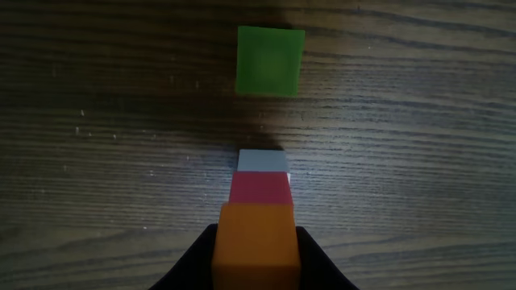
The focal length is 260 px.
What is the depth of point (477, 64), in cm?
12.9
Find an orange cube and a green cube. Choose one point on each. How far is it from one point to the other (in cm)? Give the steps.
Orange cube: pixel (255, 243), depth ≈ 7.9 cm
Green cube: pixel (270, 60), depth ≈ 10.5 cm
Gap in the image plane ≈ 6.4 cm
Depth gap = 10.5 - 7.9 = 2.6 cm
Distance = √(gap in the image plane² + depth gap²) = √(6.4² + 2.6²) = 6.9 cm
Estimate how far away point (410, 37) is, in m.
0.12
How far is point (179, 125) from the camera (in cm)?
14.1
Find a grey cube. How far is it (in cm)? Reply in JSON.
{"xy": [264, 159], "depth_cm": 13.7}
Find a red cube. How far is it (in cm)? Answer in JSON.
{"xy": [260, 189], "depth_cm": 11.0}
